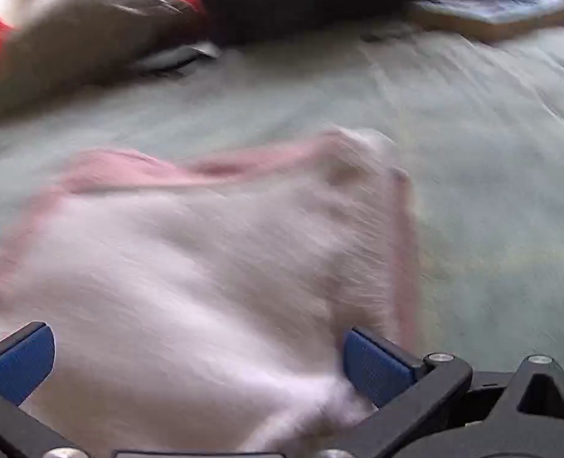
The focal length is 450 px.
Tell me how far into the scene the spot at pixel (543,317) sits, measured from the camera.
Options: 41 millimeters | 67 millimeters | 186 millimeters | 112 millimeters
186 millimeters
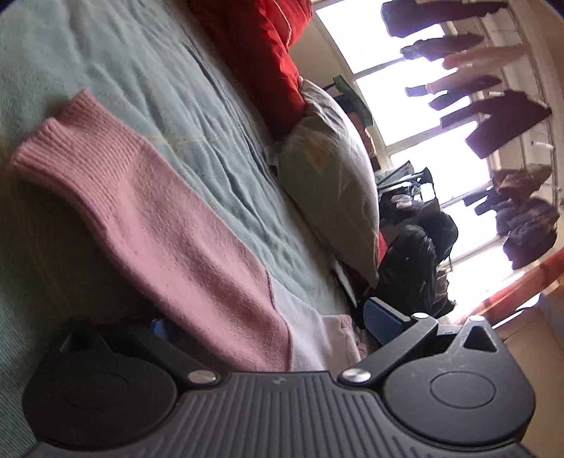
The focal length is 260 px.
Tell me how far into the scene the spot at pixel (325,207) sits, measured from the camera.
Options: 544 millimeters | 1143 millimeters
544 millimeters
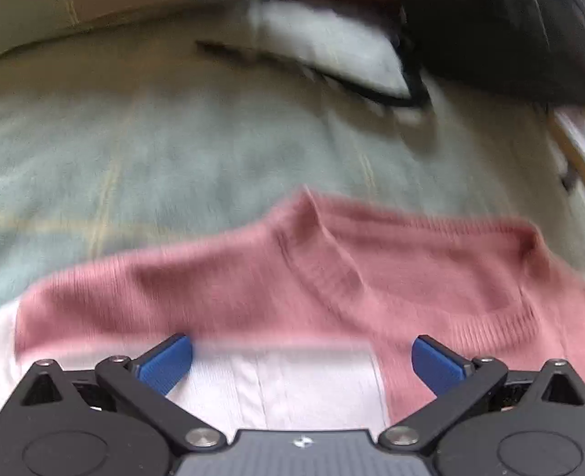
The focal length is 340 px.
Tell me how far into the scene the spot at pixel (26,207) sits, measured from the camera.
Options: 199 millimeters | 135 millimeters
135 millimeters
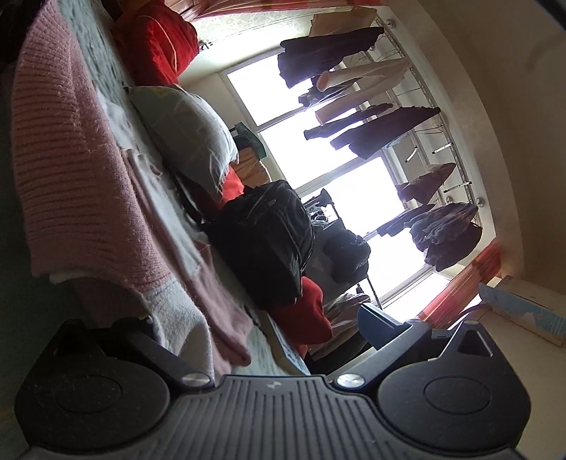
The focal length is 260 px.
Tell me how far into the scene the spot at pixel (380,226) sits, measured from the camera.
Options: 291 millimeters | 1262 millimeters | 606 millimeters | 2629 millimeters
2629 millimeters
